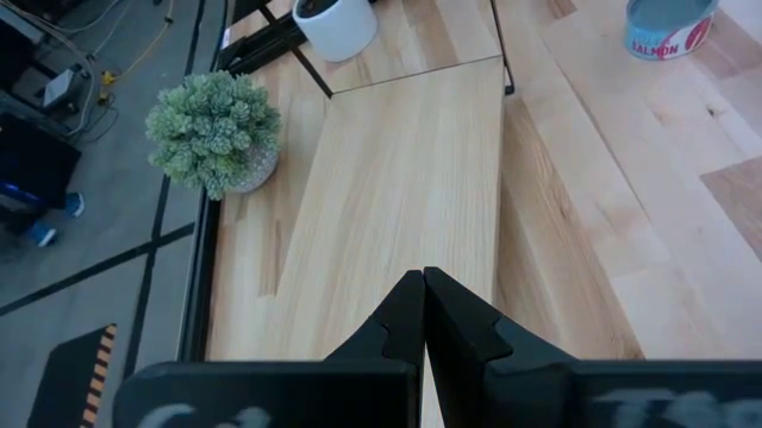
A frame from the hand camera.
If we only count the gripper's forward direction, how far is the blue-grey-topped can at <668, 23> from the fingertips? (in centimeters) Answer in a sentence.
The along-axis distance from the fingertips to the blue-grey-topped can at <668, 23> works out to 25.8 cm.
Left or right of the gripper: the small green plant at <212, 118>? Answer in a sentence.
From the hand's current position, the small green plant at <212, 118> is to the left.
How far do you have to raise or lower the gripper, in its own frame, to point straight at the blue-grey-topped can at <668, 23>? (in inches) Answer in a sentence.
The up/down move of the end effector in its own frame that lines it up with the blue-grey-topped can at <668, 23> is 3.9 in up.
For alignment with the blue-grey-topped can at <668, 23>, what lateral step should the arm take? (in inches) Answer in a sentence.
Centering the tool tip on the blue-grey-topped can at <668, 23> calls for a sideways translation of 8.8 in to the right.
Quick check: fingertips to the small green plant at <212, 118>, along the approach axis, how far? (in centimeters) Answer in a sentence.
Counting only the direction the gripper points, the small green plant at <212, 118> is ahead of the jaw tips by 32.7 cm.
